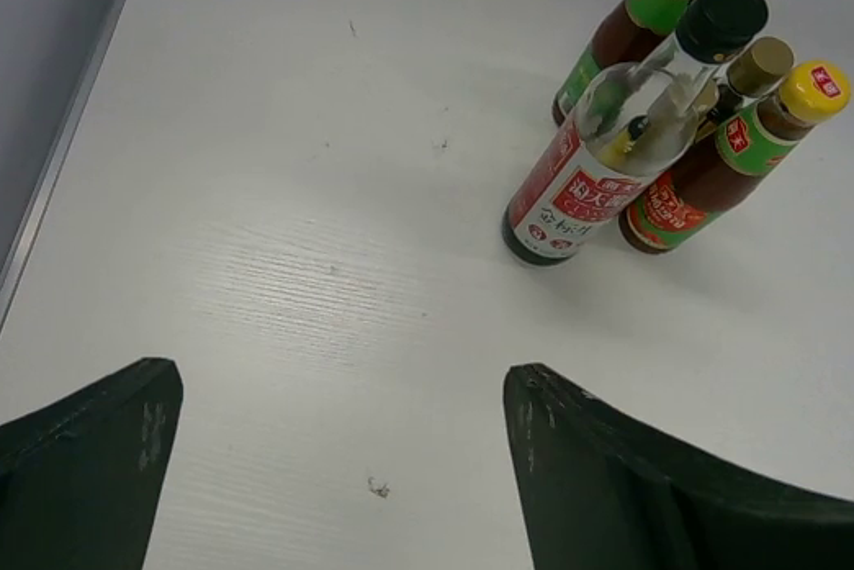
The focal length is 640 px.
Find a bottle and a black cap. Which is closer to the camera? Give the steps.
Bottle: pixel (629, 126), depth ≈ 33.0 cm
Black cap: pixel (723, 18), depth ≈ 26.2 cm
Comparison: 26.2 < 33.0
Closer: black cap
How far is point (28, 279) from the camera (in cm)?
45.7
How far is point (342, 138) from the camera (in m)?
0.510
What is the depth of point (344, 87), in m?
0.525
